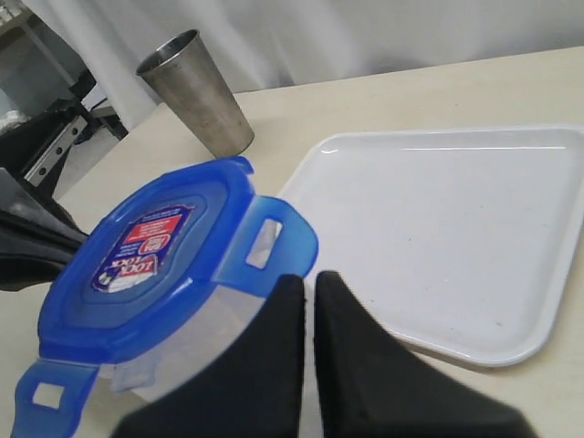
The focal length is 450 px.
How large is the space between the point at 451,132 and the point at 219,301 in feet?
1.02

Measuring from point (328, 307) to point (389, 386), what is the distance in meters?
0.03

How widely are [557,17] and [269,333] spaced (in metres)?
0.45

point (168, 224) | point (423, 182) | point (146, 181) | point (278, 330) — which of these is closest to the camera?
point (278, 330)

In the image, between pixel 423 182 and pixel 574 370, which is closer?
pixel 574 370

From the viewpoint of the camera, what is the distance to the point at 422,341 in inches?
10.61

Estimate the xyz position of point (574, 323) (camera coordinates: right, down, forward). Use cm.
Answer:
(15.3, 6.6, 24.5)

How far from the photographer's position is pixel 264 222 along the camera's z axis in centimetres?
15.5

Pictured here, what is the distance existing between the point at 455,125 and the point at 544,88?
76 mm

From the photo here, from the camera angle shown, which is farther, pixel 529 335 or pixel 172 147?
pixel 172 147

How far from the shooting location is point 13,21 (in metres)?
3.43

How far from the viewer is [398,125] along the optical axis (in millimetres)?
457

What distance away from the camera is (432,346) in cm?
26.5

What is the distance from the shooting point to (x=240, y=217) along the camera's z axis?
0.499ft

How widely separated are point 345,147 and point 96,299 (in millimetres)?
349

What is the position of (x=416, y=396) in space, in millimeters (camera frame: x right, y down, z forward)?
(17, 26, 61)

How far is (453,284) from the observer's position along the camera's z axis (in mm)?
295

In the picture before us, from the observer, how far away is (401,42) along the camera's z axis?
52.0cm

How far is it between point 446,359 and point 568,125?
0.646ft

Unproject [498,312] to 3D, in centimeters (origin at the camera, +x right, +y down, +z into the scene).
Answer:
(12.2, 6.6, 26.8)

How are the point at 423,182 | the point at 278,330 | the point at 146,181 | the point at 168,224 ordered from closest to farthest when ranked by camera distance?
the point at 278,330, the point at 168,224, the point at 423,182, the point at 146,181

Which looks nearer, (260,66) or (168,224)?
(168,224)

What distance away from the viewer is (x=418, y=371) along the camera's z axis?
2.72 inches
